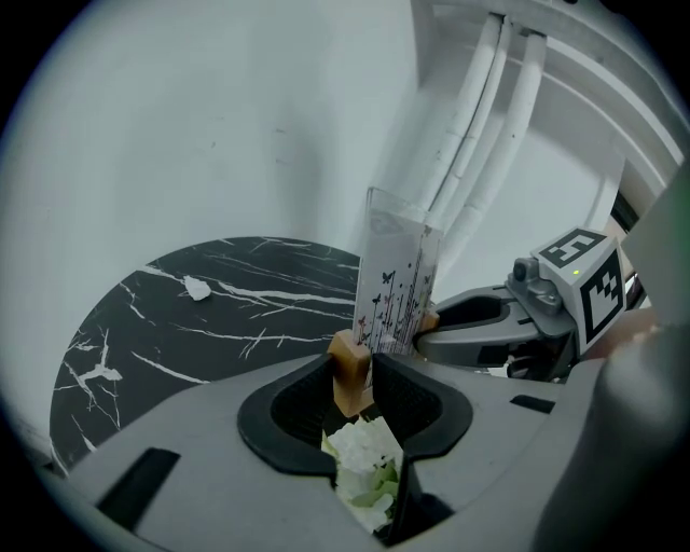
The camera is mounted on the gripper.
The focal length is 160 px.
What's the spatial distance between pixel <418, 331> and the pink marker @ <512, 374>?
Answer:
The camera can't see the pink marker from here.
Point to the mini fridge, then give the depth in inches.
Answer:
The camera can't see the mini fridge from here.
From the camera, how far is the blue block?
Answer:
I can't answer that: there isn't a blue block in the photo.
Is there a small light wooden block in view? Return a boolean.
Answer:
True
